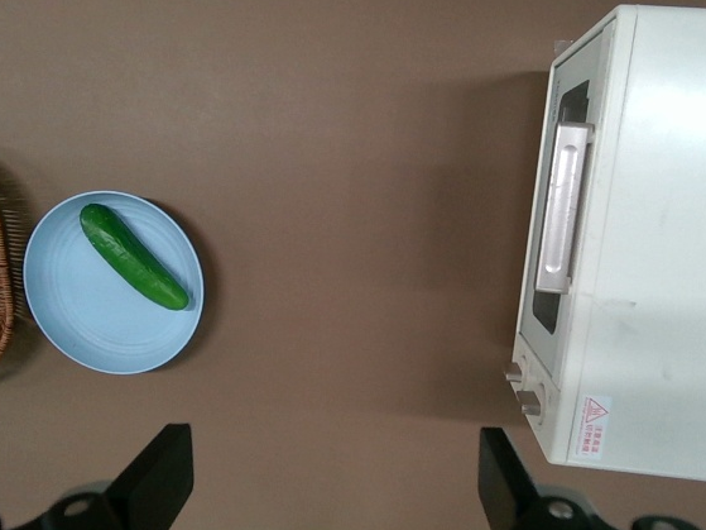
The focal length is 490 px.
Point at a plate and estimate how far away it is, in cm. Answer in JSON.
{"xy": [87, 310], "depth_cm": 61.2}
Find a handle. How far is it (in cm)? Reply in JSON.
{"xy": [574, 135], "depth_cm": 37.1}
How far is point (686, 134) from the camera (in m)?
0.349
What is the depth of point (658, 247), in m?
0.363
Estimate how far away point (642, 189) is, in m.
0.357
